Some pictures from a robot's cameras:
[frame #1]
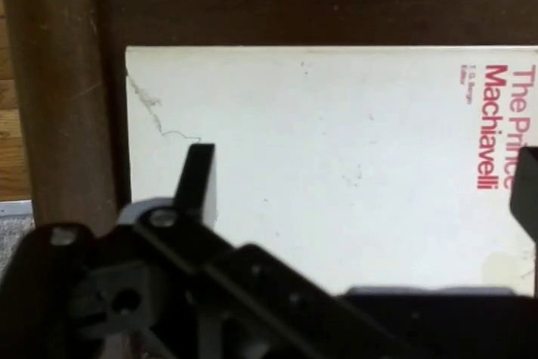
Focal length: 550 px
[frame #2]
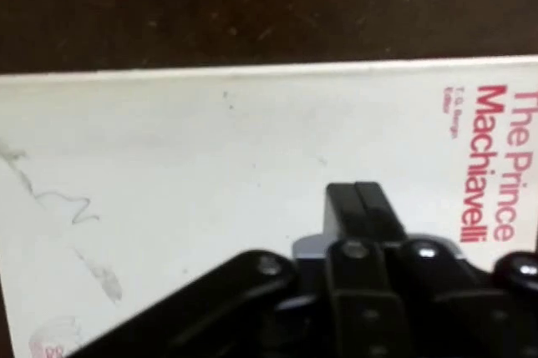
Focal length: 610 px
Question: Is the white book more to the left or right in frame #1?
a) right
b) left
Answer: a)

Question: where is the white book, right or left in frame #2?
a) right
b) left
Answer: b)

